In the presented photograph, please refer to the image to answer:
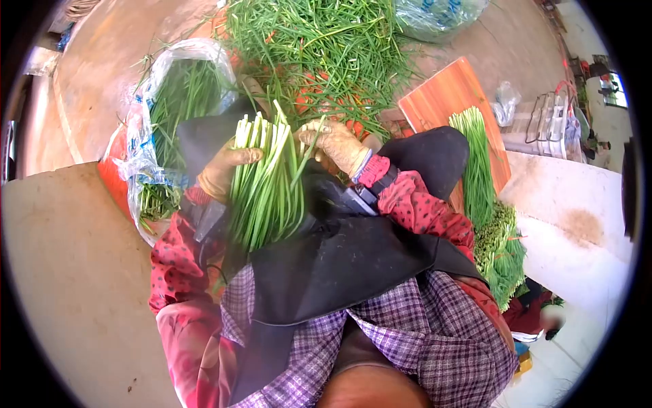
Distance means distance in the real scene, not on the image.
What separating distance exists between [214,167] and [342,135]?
205 mm

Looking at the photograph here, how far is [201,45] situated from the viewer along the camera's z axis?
1.327 ft

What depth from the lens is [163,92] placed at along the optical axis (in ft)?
1.36

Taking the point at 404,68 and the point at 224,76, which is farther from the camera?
the point at 404,68

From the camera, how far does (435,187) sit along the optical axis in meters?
0.39

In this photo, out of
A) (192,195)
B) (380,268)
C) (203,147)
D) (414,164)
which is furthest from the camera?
(414,164)

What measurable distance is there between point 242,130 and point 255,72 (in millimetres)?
523

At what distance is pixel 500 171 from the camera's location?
62.0 cm

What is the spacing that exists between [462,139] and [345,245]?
36.0 cm

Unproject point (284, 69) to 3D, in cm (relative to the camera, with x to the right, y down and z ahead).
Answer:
(-13.7, -45.9, 67.9)

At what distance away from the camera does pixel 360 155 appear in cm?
31.8

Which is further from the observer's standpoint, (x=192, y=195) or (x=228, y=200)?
(x=228, y=200)

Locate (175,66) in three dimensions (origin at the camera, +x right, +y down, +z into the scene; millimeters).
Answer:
(-434, -374, 424)

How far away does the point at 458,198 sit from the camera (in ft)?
1.95

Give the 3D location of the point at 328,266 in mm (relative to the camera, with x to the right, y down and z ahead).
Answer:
(8, 85, 231)

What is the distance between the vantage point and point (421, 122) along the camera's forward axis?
519 mm

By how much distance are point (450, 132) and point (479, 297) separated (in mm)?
342

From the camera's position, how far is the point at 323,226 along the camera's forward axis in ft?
1.32

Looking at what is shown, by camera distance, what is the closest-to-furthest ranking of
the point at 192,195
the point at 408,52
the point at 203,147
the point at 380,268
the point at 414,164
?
1. the point at 380,268
2. the point at 192,195
3. the point at 203,147
4. the point at 414,164
5. the point at 408,52

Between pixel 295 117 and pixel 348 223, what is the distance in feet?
1.84

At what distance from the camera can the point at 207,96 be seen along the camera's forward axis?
48.0 cm

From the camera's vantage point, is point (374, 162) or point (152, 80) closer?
point (374, 162)

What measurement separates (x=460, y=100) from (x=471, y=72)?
0.514 feet
